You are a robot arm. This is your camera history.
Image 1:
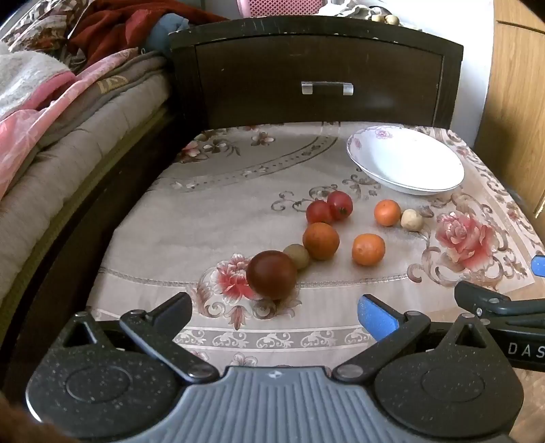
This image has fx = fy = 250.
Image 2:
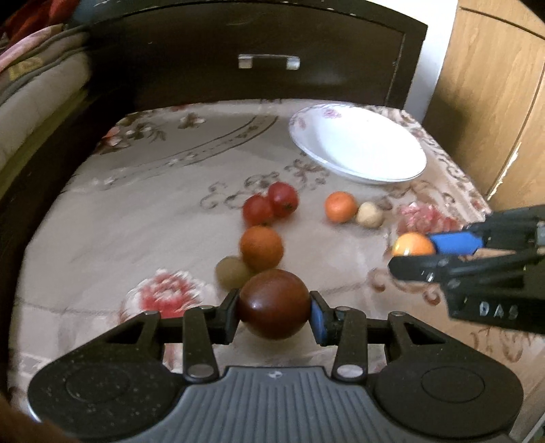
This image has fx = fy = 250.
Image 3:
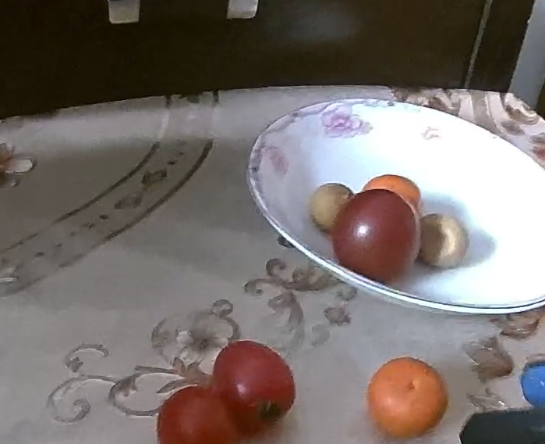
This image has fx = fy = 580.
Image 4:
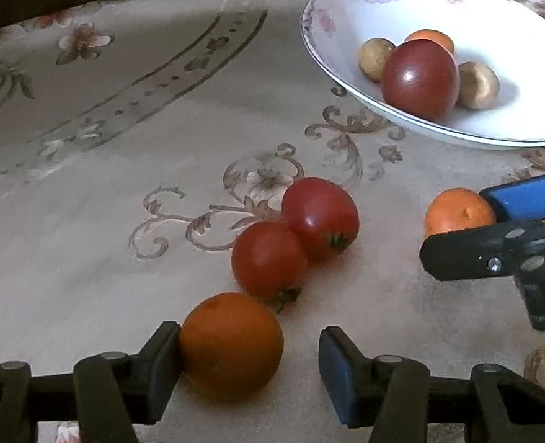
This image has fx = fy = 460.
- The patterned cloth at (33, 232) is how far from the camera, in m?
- around 0.180 meters
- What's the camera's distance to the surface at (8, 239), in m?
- around 0.177 meters
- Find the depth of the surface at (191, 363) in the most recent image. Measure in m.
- around 0.132 meters
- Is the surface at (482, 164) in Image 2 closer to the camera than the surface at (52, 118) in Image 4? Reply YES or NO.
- NO
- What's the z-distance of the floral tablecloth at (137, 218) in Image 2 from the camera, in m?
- around 0.207 meters
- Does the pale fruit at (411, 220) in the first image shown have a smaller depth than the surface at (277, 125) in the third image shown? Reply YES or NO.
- YES
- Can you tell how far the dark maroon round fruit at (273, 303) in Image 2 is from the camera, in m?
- around 0.116 meters
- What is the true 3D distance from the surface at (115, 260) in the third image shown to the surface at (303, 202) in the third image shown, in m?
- around 0.095 meters
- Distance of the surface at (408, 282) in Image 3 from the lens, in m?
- around 0.258 meters
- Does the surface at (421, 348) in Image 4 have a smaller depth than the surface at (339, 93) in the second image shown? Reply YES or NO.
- YES
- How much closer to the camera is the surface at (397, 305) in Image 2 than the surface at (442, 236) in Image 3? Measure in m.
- 0.081 meters
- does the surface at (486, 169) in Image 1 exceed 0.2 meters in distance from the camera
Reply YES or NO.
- YES
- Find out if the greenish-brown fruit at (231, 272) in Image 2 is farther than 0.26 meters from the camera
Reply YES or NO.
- NO
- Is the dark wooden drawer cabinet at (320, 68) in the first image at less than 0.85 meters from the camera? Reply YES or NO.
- YES
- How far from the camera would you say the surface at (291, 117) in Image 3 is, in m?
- around 0.318 meters
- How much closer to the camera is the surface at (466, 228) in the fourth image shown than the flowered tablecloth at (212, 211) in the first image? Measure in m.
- 0.130 meters
